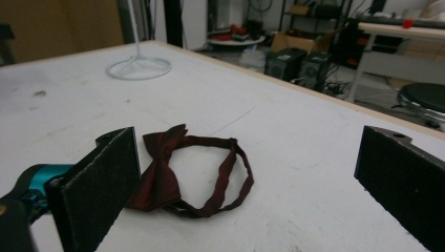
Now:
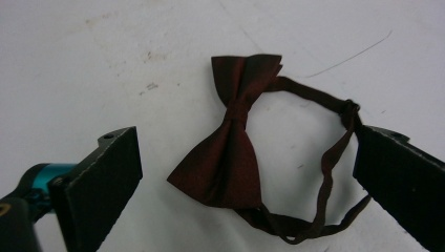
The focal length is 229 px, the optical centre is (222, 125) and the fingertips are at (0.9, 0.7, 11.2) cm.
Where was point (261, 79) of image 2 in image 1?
[174, 137]
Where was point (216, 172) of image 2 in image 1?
[151, 191]
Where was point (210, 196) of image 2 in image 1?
[147, 203]
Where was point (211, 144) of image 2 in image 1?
[144, 174]
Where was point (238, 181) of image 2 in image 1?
[165, 187]
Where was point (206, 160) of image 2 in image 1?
[144, 184]
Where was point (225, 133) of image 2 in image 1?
[154, 167]
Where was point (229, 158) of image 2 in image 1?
[157, 178]
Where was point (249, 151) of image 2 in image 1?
[169, 172]
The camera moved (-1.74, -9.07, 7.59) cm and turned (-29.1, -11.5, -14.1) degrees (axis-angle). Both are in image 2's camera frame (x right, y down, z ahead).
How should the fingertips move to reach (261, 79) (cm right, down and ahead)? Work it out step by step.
Match in image 1: (174, 137)
Lens distortion: small
Without the rotation = (174, 137) rotated by (29.1, 11.5, 14.1) degrees = (232, 7)
Shift in y = 7 - 79 = -72 px
Pixels from centre = 7 - 125 = -118 px
Depth = (focal length · move down - pixels from centre · move ahead) / shift = (229 · (-9.07) - (-118) · 7.59) / (-72) = (-2077.03 - (-895.62)) / (-72) = -1181.41 / (-72) = 16.4 cm
Right of the camera = (x - centre x) · depth / focal length = (261 - 222) · 16.4 / 229 = 2.8 cm
Down from the camera = (y - centre y) · depth / focal length = (79 - 125) · 16.4 / 229 = -3.3 cm
From the fingertips = (right, down, depth) - fingertips = (2.8, -3.3, 16.4) - (0.9, 0.7, 11.2) = (1.9, -4.0, 5.2) cm
Between the fingers? no
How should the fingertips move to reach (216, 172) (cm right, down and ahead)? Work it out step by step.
Match in image 1: (151, 191)
Lens distortion: small
Without the rotation = (151, 191) rotated by (29.1, 11.5, 14.1) degrees = (200, 59)
Shift in y = 59 - 172 = -113 px
Pixels from centre = 59 - 125 = -66 px
Depth = (focal length · move down - pixels from centre · move ahead) / shift = (229 · (-9.07) - (-66) · 7.59) / (-113) = (-2077.03 - (-500.94)) / (-113) = -1576.09 / (-113) = 13.9 cm
Right of the camera = (x - centre x) · depth / focal length = (216 - 222) · 13.9 / 229 = -0.4 cm
Down from the camera = (y - centre y) · depth / focal length = (172 - 125) · 13.9 / 229 = 2.9 cm
From the fingertips = (right, down, depth) - fingertips = (-0.4, 2.9, 13.9) - (0.9, 0.7, 11.2) = (-1.3, 2.2, 2.7) cm
Between the fingers? no
